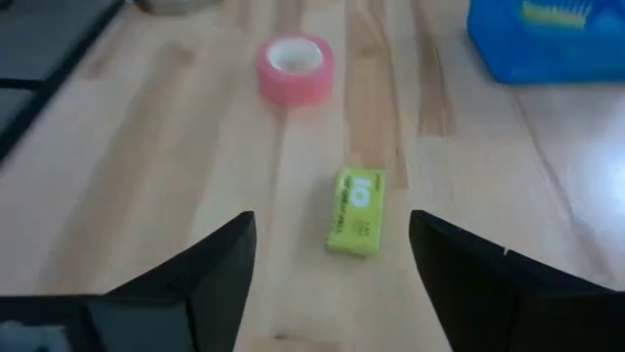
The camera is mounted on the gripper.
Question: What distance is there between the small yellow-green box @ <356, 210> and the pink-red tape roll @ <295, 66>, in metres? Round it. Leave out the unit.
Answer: 0.13

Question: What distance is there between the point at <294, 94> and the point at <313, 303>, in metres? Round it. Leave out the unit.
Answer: 0.15

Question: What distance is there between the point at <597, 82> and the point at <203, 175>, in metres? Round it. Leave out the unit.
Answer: 0.33

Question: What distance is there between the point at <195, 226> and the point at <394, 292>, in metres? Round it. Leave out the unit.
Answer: 0.12

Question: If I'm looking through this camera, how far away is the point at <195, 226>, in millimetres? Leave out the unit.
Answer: 190

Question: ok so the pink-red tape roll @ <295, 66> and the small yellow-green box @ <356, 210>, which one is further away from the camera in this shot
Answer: pink-red tape roll

